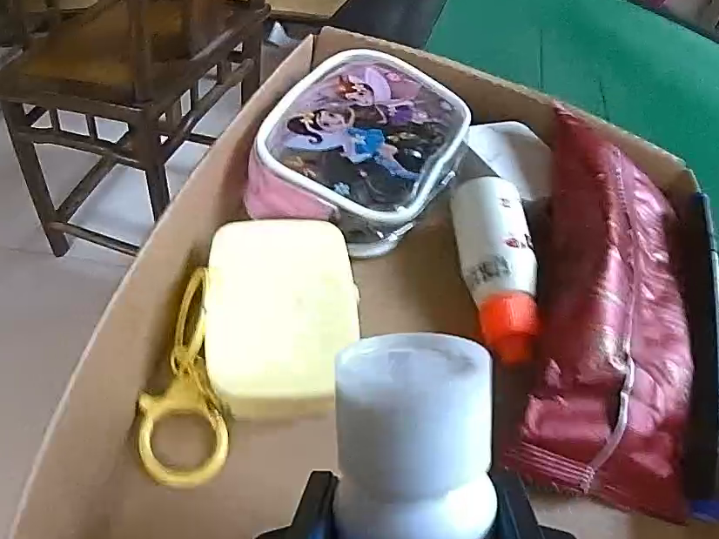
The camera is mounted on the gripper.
Suppose you list the objects from nearest to farthest relative to the camera. Is the cartoon pouch listed earlier than the small white bottle seen at 415,498? no
Viewed upside down, would the small white bottle seen at 415,498 look lower in the photo than the cartoon pouch? no
